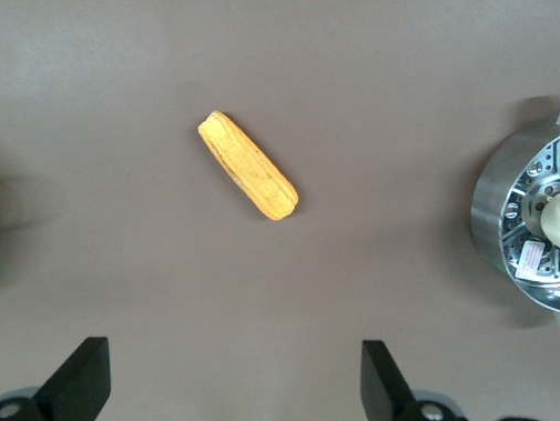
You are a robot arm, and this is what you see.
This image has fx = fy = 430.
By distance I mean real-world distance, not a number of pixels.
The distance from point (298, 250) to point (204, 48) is 28.5 cm.
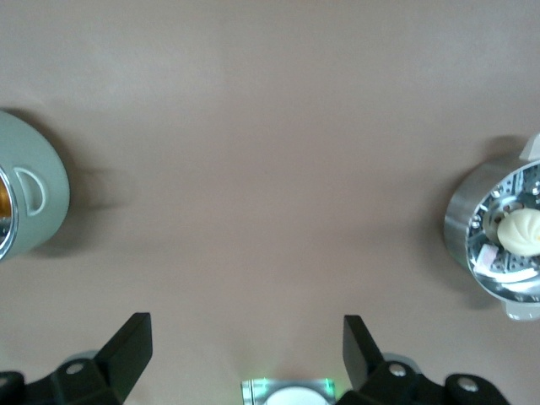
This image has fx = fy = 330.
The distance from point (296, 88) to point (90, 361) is 48.0 cm.
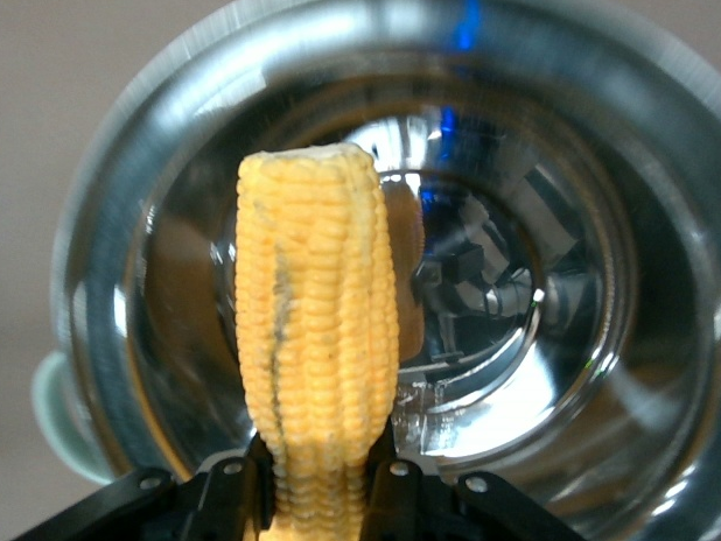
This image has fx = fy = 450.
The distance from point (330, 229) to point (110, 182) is 12.5 cm.
